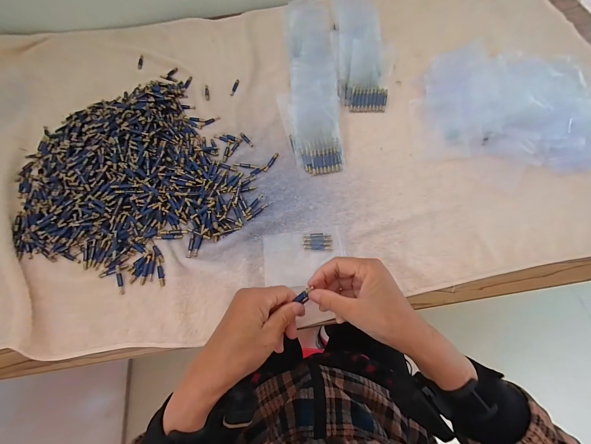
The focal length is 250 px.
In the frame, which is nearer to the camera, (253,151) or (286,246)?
(286,246)

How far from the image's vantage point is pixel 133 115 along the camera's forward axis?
0.436 meters

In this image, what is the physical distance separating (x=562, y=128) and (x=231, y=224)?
51.2 cm

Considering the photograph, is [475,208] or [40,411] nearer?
[475,208]

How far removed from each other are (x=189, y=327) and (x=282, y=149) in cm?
30.2

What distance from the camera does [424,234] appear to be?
0.357 meters

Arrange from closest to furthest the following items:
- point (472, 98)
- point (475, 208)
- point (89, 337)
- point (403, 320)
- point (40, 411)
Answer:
point (403, 320) < point (89, 337) < point (475, 208) < point (472, 98) < point (40, 411)

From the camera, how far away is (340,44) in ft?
1.435

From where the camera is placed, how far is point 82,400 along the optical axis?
2.629 ft

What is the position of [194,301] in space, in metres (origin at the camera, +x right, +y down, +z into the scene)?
(-0.135, 0.106, 0.335)

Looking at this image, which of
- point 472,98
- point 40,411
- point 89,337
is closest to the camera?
point 89,337

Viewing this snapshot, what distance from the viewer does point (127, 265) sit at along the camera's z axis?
35.8cm

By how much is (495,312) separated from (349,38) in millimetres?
1583

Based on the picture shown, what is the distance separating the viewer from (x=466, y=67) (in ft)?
1.417

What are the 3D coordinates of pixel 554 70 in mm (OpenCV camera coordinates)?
(433, -254, 419)

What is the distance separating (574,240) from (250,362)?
1.478ft

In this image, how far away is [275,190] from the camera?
0.397 m

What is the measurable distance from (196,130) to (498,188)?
1.623 ft

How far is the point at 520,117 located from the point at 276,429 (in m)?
0.570

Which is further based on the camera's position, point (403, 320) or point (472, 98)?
point (472, 98)

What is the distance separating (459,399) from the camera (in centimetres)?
24.6

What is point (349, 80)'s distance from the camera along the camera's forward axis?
0.446 m

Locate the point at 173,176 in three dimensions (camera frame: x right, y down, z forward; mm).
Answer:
(-194, -72, 398)
